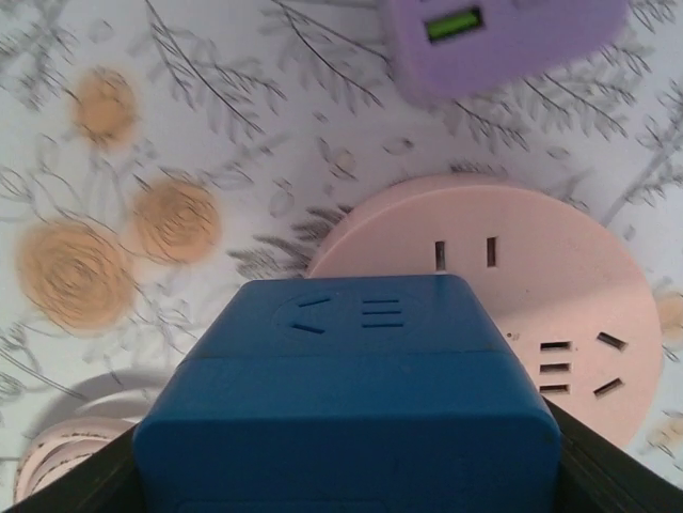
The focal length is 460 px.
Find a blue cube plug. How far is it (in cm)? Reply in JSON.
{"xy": [351, 403], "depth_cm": 6.3}
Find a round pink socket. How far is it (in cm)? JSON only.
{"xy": [555, 278], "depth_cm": 11.8}
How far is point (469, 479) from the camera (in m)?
0.062
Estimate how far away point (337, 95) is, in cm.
13.2
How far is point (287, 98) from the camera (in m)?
0.133
